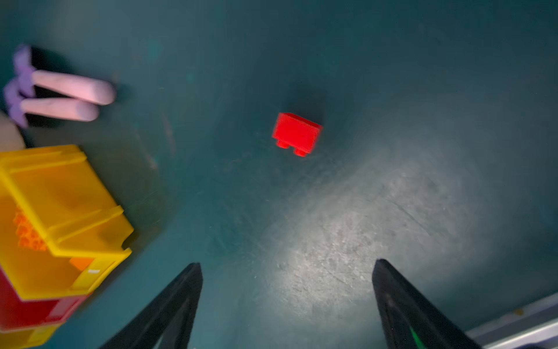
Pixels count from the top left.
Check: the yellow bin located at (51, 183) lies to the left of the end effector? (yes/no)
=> Yes
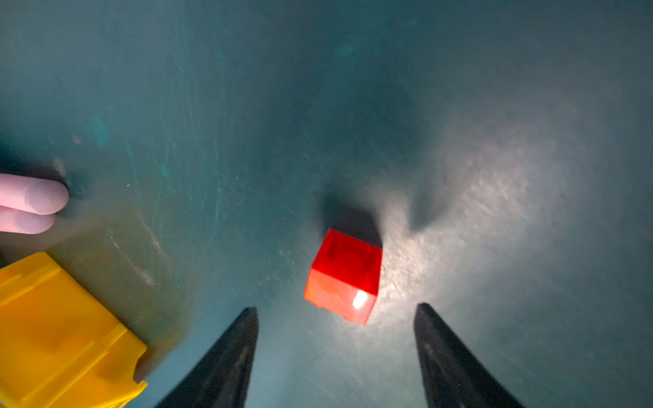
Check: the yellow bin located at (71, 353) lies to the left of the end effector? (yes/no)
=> Yes
